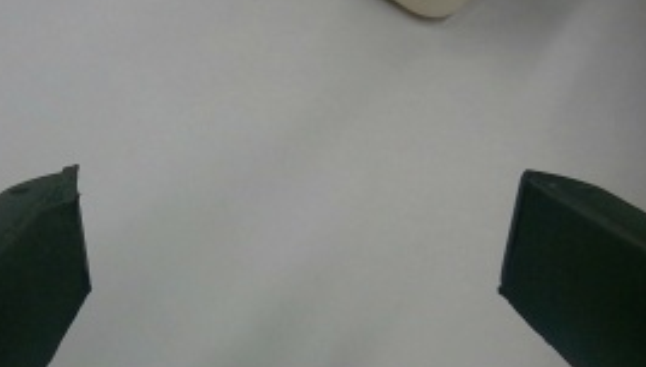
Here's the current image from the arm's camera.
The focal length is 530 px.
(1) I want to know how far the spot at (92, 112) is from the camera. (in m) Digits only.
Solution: 0.243
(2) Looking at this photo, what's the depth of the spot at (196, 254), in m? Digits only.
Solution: 0.213
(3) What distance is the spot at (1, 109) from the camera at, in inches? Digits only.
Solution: 9.1
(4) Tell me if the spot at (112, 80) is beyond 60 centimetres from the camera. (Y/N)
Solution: N
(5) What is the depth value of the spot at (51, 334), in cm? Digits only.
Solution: 7.8
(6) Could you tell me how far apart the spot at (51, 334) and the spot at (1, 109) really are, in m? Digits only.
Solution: 0.196
